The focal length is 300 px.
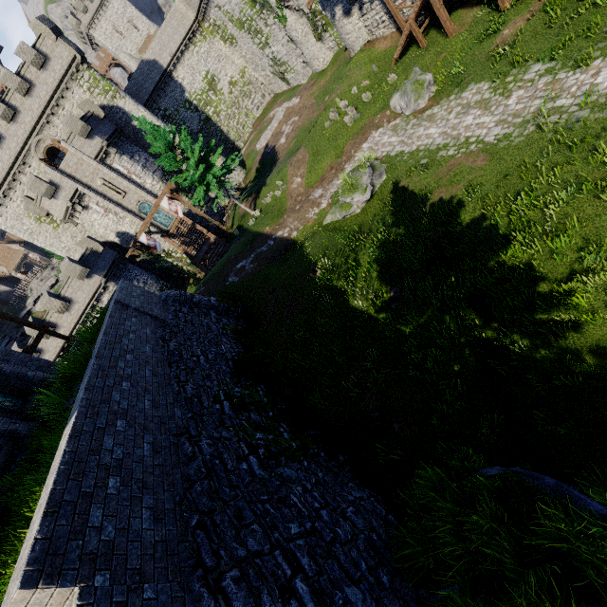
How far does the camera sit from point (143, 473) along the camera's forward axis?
18.0 feet

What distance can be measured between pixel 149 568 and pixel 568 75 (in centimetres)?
1725

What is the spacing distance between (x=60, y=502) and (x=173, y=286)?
3590 centimetres

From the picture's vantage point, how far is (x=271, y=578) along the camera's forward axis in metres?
4.82

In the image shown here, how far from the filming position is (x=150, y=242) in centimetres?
2720

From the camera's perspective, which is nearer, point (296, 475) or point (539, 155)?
point (296, 475)

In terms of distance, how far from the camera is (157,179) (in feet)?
113

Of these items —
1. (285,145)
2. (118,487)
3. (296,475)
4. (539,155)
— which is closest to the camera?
(118,487)

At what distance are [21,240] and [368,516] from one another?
87.4 meters

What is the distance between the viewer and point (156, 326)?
11984 mm

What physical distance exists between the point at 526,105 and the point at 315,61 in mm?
30358

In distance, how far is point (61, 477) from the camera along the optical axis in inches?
181

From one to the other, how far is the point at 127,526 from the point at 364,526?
4.59 metres

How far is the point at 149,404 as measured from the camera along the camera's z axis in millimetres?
7355

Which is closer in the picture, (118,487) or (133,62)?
(118,487)

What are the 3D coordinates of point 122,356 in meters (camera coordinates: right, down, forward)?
(-5.13, 1.50, 8.62)

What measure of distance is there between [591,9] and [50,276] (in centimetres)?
7946

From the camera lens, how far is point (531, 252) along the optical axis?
8.70 meters

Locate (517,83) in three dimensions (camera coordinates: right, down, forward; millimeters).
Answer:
(8451, -8676, 11992)

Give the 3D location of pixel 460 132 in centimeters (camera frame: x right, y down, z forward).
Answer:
(686, -748, 1327)

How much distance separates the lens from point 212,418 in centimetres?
816

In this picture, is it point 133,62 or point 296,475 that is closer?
point 296,475

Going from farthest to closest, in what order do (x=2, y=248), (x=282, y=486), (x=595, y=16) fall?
(x=2, y=248) → (x=595, y=16) → (x=282, y=486)
